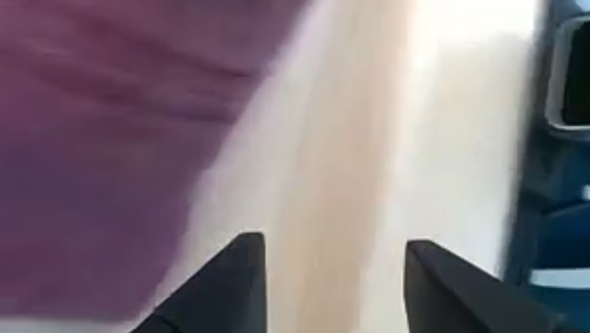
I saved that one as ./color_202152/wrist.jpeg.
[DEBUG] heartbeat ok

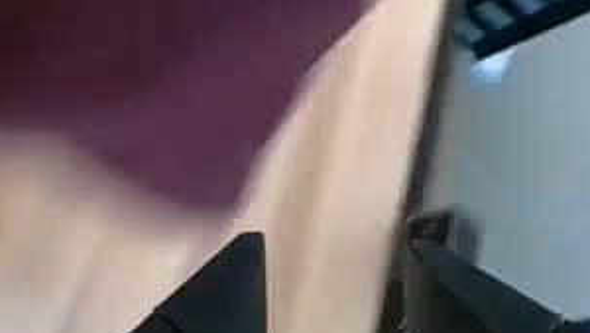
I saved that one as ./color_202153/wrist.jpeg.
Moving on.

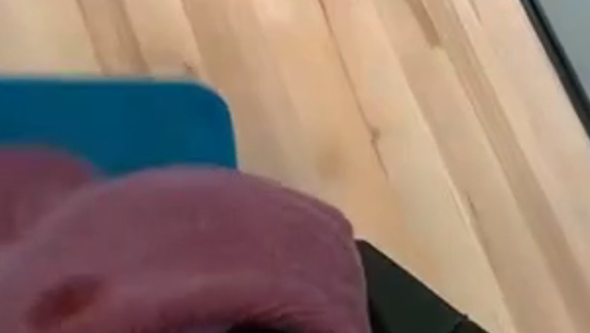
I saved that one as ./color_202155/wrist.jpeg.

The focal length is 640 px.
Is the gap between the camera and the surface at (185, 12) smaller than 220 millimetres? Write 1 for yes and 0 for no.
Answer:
0
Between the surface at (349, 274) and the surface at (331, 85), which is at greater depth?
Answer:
The surface at (331, 85).
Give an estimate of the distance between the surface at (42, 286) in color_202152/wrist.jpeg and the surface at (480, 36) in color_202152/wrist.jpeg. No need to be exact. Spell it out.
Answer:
One hundred fifty-eight millimetres.
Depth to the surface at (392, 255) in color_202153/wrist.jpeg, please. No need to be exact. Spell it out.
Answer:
Four hundred thirty-three millimetres.
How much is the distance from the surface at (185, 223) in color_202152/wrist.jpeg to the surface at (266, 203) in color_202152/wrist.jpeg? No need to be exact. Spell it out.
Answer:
Twenty-three millimetres.
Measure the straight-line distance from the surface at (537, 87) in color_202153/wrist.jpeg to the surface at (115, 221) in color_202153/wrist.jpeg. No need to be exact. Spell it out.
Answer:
Two thousand five millimetres.
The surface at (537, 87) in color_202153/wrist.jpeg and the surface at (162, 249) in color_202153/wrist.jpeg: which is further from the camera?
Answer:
The surface at (537, 87) in color_202153/wrist.jpeg.
